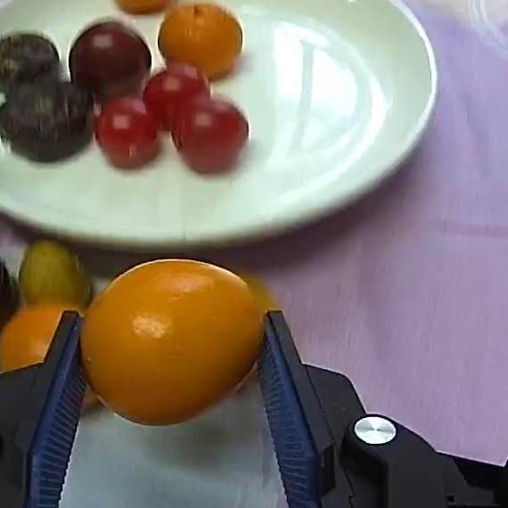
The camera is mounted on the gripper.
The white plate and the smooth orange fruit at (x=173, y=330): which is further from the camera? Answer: white plate
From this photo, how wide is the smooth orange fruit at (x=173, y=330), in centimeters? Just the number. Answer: 3.8
